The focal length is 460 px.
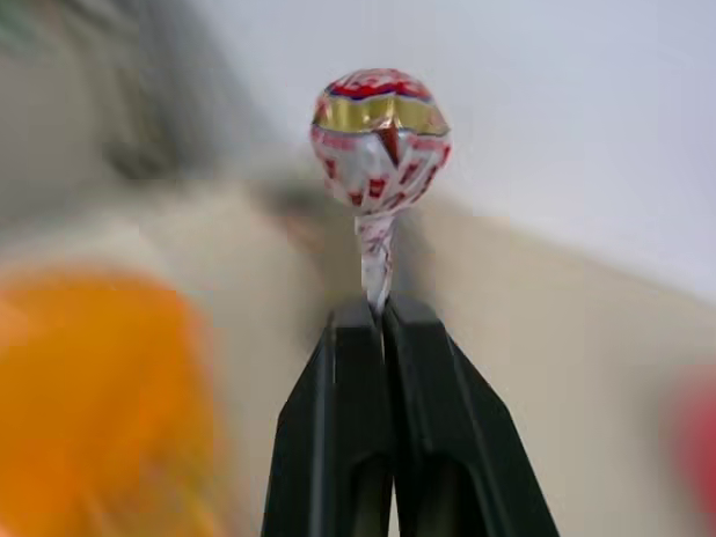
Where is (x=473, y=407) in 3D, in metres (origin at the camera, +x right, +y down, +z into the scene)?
(0.016, 0.020, 0.064)

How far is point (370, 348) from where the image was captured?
0.070m

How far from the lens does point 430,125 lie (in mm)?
90

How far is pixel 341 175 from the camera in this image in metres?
0.091

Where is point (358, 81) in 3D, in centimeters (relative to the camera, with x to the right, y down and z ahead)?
(0.0, -3.8, 9.1)

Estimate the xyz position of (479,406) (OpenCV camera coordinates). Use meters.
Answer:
(0.017, 0.020, 0.064)

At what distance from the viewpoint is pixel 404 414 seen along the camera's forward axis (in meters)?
0.064

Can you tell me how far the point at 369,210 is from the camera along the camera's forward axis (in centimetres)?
9.2

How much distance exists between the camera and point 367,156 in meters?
0.086

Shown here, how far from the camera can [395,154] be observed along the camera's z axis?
8.7 cm

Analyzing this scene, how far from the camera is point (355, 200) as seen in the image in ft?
0.302

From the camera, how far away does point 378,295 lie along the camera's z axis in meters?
0.095
